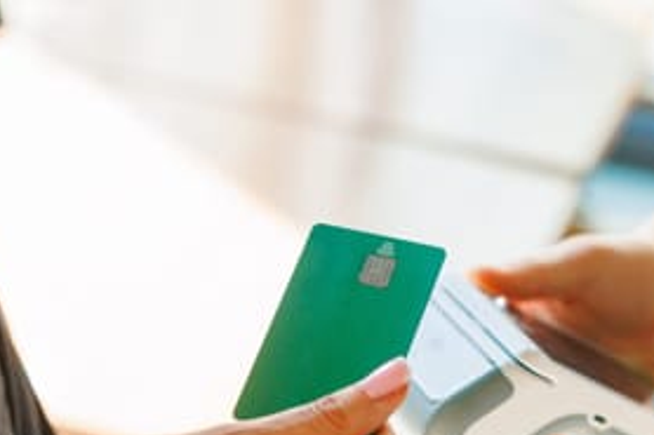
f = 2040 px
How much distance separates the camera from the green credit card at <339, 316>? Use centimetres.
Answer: Approximately 72.2 cm
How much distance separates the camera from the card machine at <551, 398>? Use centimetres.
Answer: Approximately 79.6 cm
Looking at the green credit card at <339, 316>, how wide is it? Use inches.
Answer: Approximately 1.8 in
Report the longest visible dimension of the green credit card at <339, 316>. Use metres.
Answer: Approximately 0.087 m
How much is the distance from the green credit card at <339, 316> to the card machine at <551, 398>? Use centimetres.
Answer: Approximately 11.3 cm
